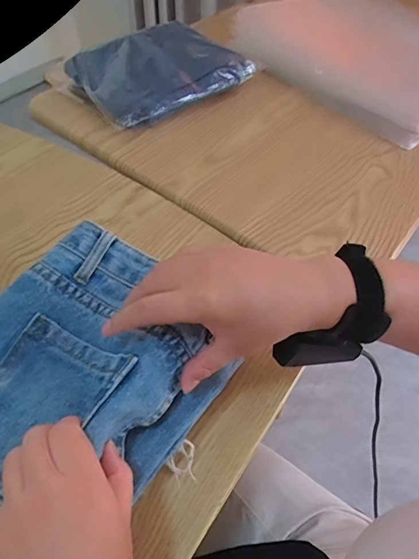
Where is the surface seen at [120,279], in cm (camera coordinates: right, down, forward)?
(-8.2, 0.0, 35.8)

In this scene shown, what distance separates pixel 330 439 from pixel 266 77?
0.91 meters

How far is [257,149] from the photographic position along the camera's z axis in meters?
0.57

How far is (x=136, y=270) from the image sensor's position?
1.189 ft

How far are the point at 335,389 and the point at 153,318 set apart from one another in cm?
98.3

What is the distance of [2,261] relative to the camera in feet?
1.45

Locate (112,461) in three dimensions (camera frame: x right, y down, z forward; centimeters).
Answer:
(-6.4, 12.1, 26.0)

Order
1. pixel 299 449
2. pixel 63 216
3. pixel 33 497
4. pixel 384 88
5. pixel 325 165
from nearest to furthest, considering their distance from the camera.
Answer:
1. pixel 33 497
2. pixel 63 216
3. pixel 325 165
4. pixel 384 88
5. pixel 299 449

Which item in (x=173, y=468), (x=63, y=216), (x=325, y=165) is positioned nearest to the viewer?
(x=173, y=468)

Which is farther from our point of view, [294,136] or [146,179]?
[294,136]

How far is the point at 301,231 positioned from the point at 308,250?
0.101 ft

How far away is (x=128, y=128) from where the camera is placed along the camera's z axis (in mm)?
568

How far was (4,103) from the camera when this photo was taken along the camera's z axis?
6.461 feet

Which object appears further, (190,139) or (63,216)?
(190,139)

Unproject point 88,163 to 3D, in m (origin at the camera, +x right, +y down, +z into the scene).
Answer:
(-0.168, -0.162, 0.545)

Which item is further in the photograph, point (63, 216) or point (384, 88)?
point (384, 88)

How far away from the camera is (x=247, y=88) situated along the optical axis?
65.2 cm

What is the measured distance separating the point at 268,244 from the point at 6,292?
0.28 m

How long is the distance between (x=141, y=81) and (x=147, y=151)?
0.12 meters

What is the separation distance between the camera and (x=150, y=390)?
27.5 cm

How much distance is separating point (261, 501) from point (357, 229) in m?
0.35

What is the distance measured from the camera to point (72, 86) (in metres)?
0.65

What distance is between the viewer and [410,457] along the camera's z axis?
1.05 m
